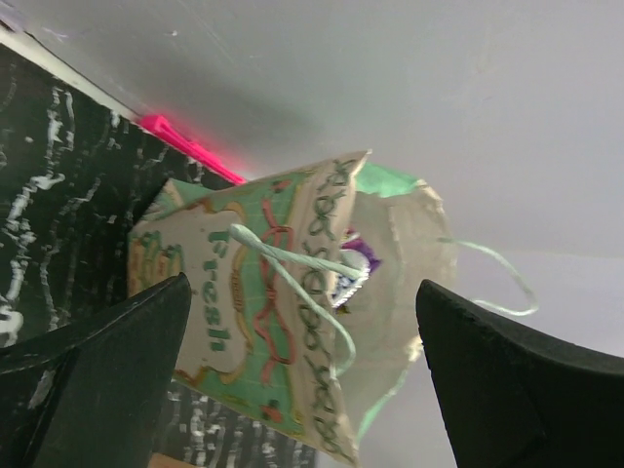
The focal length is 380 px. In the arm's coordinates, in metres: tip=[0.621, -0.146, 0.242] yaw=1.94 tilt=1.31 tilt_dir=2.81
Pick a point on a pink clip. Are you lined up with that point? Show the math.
Pink clip: at (157, 124)
Spot straight below the gripper: left of the picture
Error right in the picture ≈ 0.145 m
Error up in the picture ≈ 0.115 m
Picture right, in the arm's axes = (cos(yaw), sin(yaw)) = (cos(1.94), sin(1.94)) = (-0.361, 0.933)
Picture up, in the arm's axes = (-sin(yaw), cos(yaw)) = (-0.933, -0.361)
Move = error right × picture right + error up × picture up = 0.145 × (-0.361, 0.933) + 0.115 × (-0.933, -0.361) = (-0.160, 0.094) m
Target = tip + move = (0.621, -0.146) + (-0.160, 0.094) = (0.461, -0.052) m
Length of the move = √((-0.160)² + 0.094²) = 0.186 m
Lined up (within 0.02 m)? 0.186 ≥ 0.02, so no
